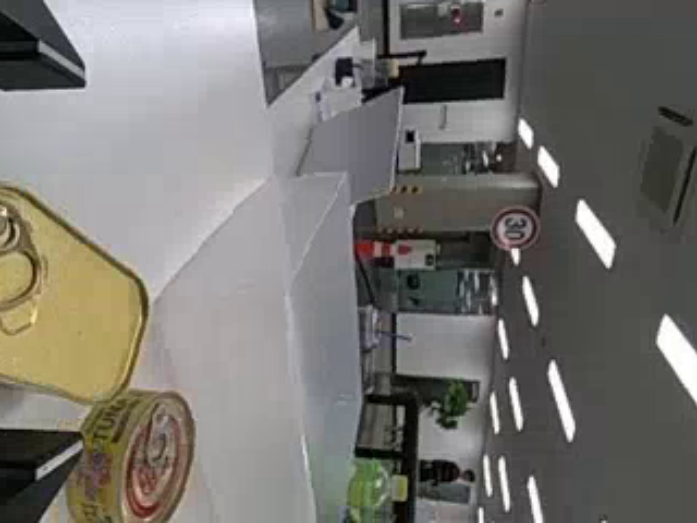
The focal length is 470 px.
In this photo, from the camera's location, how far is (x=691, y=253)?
3.420 meters

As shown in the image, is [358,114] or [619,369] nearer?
[358,114]

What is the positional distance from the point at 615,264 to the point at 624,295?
34.9 centimetres

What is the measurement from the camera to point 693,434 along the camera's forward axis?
3395mm

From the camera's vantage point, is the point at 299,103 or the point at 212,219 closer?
the point at 212,219

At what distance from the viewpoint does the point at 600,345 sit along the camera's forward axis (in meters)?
5.137

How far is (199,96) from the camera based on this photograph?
376 millimetres

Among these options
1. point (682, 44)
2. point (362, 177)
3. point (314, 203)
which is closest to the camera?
point (314, 203)

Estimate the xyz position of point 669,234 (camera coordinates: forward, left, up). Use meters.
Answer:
(3.708, -2.402, 0.206)

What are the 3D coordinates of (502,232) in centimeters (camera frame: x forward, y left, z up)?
(490.5, -154.3, 29.9)

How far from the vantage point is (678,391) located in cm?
359.9

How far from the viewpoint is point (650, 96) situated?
410.9cm

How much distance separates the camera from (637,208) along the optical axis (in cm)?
429.0

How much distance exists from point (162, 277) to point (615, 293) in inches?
203.82

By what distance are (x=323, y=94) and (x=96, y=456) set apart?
3.560ft

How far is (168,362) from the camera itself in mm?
324

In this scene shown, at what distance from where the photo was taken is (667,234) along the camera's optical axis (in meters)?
3.732

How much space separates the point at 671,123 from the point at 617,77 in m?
1.434

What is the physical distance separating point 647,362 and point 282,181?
4455 mm

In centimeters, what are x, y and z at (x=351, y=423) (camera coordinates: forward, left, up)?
(63.1, -0.3, -21.7)

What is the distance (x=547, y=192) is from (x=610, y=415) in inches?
148.80

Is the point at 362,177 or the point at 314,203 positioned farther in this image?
the point at 362,177

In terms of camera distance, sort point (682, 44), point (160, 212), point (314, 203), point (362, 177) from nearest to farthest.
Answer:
point (160, 212), point (314, 203), point (362, 177), point (682, 44)
